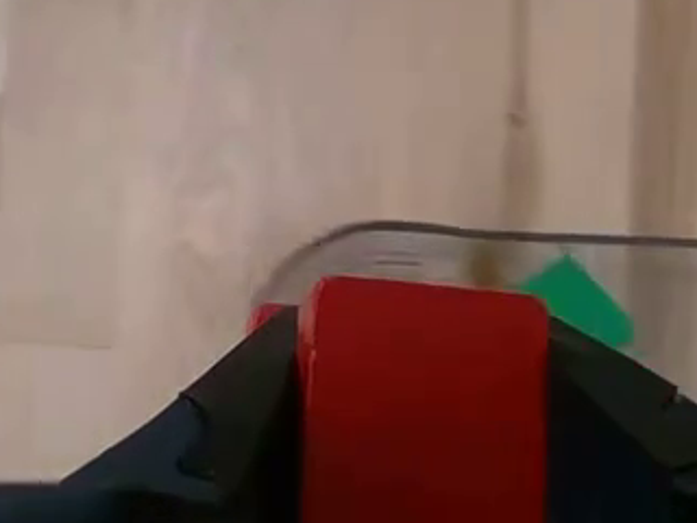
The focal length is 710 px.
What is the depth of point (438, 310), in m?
0.083
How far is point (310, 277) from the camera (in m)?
0.261
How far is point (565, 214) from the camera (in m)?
0.264
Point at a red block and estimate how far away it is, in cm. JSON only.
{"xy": [423, 354], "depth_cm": 8.2}
